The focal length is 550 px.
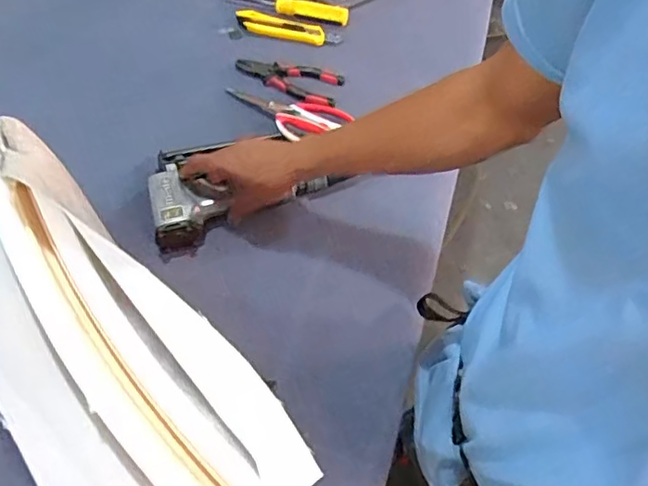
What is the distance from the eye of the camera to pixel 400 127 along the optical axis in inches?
20.14

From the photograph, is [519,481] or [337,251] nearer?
[519,481]

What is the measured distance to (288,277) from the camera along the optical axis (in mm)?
675

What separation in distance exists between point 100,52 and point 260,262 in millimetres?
390

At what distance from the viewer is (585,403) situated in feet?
0.979

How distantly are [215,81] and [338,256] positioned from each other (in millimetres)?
318

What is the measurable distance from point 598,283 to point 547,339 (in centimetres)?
6.1

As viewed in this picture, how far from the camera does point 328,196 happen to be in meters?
0.714

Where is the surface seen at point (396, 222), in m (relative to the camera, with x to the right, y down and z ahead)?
(0.094, -0.027, 0.707)

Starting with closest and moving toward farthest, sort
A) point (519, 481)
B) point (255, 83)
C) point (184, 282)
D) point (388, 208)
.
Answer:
point (519, 481) < point (184, 282) < point (388, 208) < point (255, 83)

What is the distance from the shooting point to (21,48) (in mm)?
764

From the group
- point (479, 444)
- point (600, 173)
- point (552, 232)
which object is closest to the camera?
point (600, 173)

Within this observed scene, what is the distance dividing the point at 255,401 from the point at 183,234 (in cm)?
32.3

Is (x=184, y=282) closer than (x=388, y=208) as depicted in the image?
Yes

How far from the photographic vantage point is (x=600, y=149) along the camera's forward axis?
26.0 centimetres

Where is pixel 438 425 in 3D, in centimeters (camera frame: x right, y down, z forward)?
(10.4, 16.4, 50.5)

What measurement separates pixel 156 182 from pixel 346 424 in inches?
13.93

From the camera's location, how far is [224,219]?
0.681m

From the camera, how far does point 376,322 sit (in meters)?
0.655

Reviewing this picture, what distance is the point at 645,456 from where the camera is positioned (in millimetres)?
266

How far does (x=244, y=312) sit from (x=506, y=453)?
35.5 cm

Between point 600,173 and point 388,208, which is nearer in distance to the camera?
point 600,173

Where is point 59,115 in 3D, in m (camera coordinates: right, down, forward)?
(-0.358, -0.174, 0.765)
